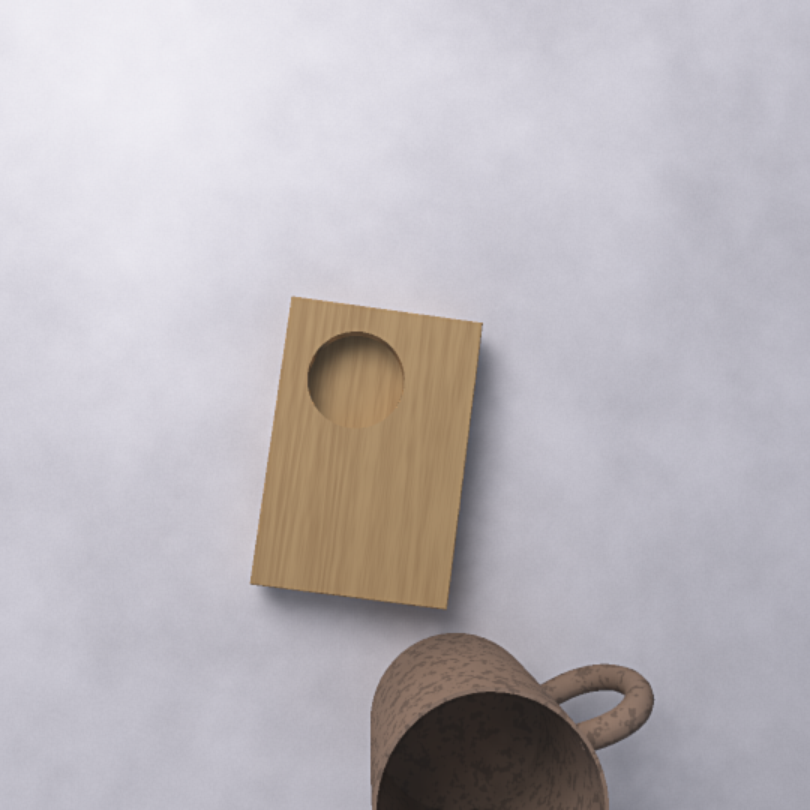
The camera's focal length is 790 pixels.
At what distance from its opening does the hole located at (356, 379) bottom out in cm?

1 centimeter.

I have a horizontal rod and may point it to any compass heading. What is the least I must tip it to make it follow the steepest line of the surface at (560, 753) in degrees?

89°.

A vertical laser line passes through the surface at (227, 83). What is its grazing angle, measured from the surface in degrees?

90°.

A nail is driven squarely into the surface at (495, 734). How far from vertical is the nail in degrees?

0°.

